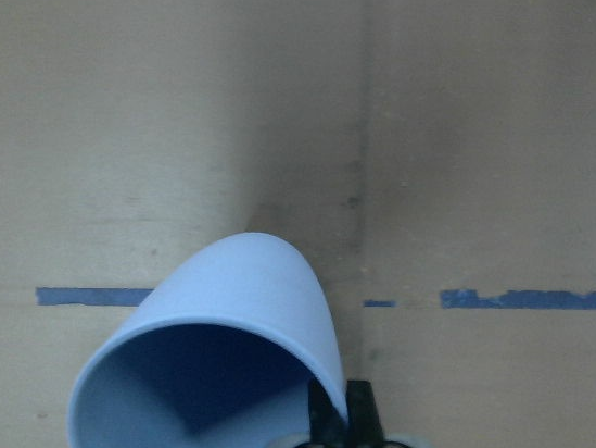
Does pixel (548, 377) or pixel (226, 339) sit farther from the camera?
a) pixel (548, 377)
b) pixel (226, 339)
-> a)
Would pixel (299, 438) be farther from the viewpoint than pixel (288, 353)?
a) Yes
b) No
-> b)
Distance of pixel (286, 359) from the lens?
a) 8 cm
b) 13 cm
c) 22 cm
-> c)
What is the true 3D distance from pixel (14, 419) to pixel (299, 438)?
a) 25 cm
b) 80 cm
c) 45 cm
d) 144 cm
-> a)
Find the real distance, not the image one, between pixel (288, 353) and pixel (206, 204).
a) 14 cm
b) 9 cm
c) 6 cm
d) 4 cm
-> b)
